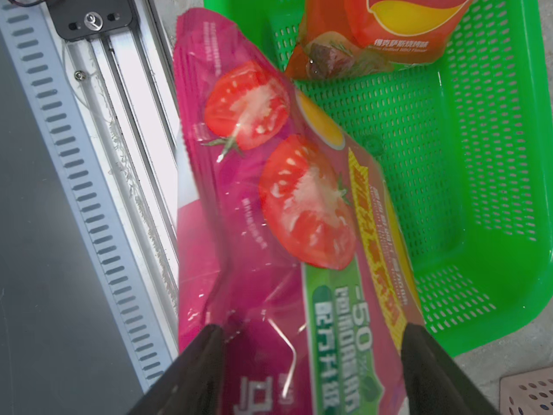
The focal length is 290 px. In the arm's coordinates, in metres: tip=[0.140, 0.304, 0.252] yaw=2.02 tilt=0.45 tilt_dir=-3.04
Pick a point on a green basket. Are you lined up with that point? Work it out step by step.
Green basket: pixel (452, 121)
Going straight down, the gripper lands at: (314, 337)
Offset right in the image ≈ 0.199 m
Offset up in the image ≈ 0.096 m
Image right, in the arm's axes = (cos(yaw), sin(yaw)) = (cos(2.02), sin(2.02)) = (-0.434, 0.901)
Image up, in the arm's axes = (-sin(yaw), cos(yaw)) = (-0.901, -0.434)
Move = offset right * image right + offset up * image up = 0.199 * (-0.434, 0.901) + 0.096 * (-0.901, -0.434) = (-0.173, 0.138) m
Goal = tip + move = (0.140, 0.304) + (-0.173, 0.138) = (-0.033, 0.442) m
Length of the move = sqrt((-0.173)^2 + 0.138^2) = 0.221 m
Lined up (within 0.02 m)? 0.221 >= 0.02, so no
